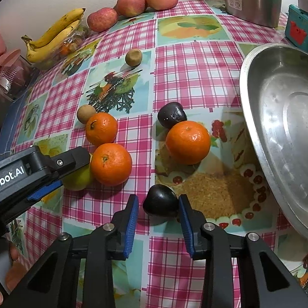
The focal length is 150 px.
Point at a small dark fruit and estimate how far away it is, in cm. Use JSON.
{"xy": [160, 202], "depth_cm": 11.2}
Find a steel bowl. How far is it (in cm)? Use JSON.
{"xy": [267, 72], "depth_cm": 11.7}
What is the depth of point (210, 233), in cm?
6.9
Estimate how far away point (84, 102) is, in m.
0.196
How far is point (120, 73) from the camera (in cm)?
18.7
